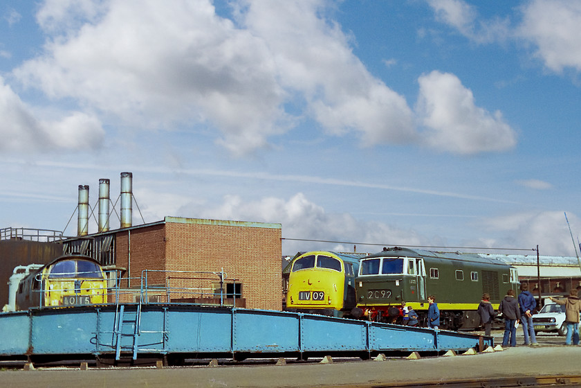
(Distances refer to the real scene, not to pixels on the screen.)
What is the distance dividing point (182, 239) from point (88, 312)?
20940mm

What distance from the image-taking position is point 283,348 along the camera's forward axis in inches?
666

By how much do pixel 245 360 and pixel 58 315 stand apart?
5.26 m

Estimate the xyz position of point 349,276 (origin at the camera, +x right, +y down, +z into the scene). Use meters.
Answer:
(2.37, 3.28, 26.05)

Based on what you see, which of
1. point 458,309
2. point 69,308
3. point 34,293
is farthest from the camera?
point 458,309

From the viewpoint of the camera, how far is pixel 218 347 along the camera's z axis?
54.1 feet

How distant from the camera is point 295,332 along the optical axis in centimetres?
1711

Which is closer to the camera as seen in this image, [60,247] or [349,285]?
[349,285]

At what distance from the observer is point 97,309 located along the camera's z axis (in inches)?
648

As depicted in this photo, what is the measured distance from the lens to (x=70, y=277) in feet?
72.0

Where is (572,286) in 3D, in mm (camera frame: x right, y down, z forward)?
(26039, 8531, 60094)

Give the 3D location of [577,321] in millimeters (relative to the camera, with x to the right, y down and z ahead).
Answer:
(8002, 3543, 18156)

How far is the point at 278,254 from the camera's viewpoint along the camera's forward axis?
40.7 metres

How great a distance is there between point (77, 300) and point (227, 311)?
224 inches

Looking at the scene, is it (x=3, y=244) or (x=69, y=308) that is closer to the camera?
(x=69, y=308)

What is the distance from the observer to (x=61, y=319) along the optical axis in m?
16.6

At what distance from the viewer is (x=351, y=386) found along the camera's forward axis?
36.2 ft

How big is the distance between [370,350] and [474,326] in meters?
12.0

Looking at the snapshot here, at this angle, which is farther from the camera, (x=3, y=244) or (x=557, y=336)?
(x=3, y=244)

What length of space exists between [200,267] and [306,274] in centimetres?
1310

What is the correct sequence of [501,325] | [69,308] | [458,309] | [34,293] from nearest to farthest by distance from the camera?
[69,308] → [34,293] → [458,309] → [501,325]

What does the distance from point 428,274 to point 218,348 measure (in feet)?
37.8

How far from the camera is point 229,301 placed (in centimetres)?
3769
